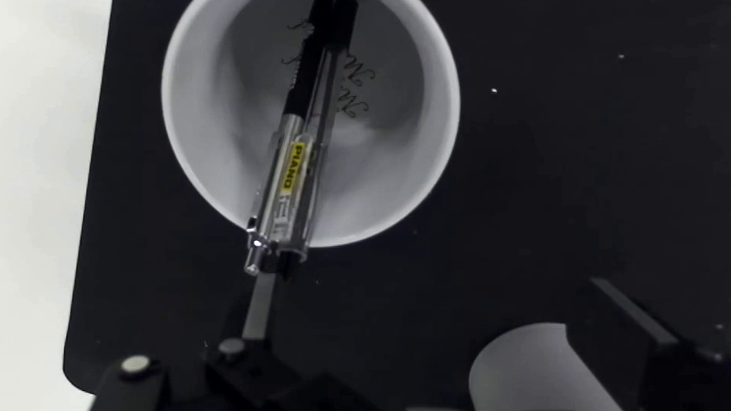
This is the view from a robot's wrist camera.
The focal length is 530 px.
farther item, point column 1, row 208 vs the pens @ column 290, row 172: point column 1, row 208
the mug @ column 394, row 183 camera distance: 18.7 cm
range to point column 308, row 125: 18.4 cm
real distance the pens @ column 290, row 172 to the mug @ column 394, row 183: 3.8 cm
depth of point column 208, row 324: 31.1 cm
